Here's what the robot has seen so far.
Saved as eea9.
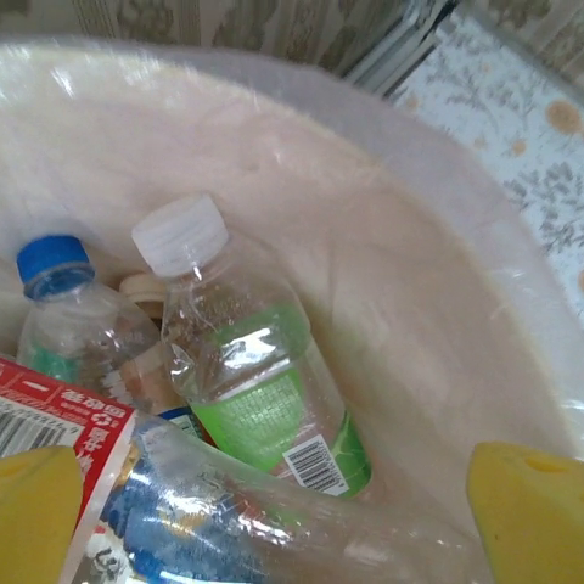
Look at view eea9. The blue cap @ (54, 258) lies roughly 15.5 cm from the fingertips.
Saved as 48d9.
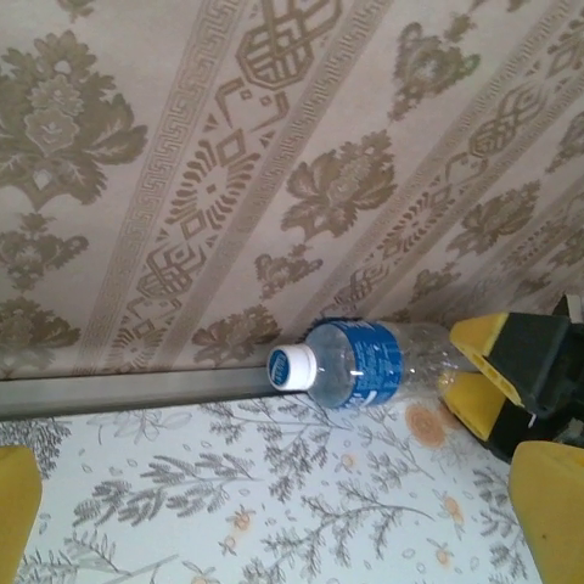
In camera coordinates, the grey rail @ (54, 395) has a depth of 28.3 cm.
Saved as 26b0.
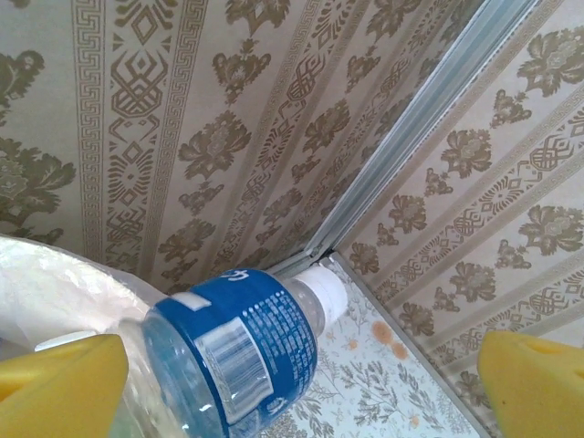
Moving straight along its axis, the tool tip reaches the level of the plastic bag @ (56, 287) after 8.7 cm.
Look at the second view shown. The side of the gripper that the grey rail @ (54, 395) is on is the left.
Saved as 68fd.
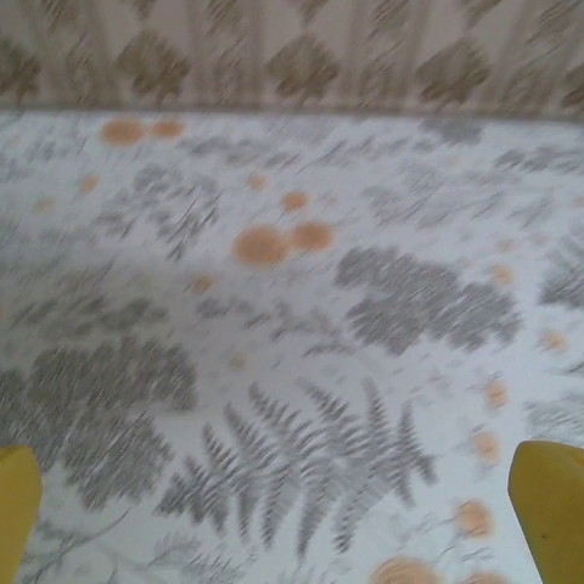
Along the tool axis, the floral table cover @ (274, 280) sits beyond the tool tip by 24.2 cm.
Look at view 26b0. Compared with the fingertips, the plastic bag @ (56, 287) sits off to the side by 13.3 cm left.
